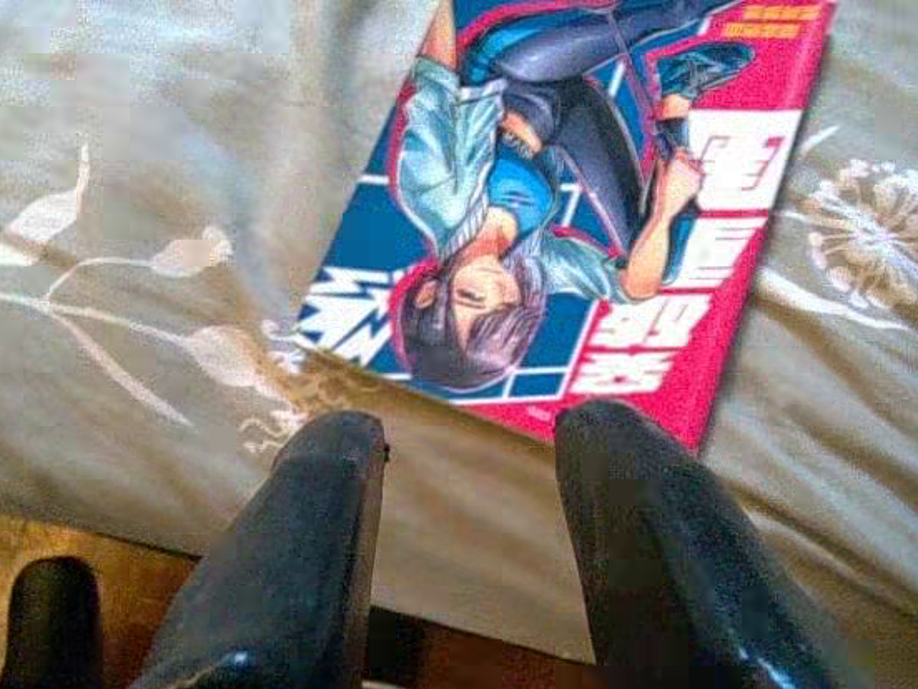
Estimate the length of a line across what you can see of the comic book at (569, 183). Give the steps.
Physical size ≈ 14.4 cm
Endpoints: (385, 125), (760, 243)
Size in the image = sqrt((760 - 385)^2 + (243 - 125)^2) = 393 px
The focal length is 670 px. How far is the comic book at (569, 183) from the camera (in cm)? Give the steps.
Distance = focal length * physical size / size in the image = 670 * 14.4 / 393 = 24.5 cm
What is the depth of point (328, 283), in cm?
23.8
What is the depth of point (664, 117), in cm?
25.2
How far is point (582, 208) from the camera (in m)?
0.25
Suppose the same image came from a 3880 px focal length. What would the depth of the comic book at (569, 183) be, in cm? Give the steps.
Distance = focal length * physical size / size in the image = 3880 * 14.4 / 393 = 142.2 cm
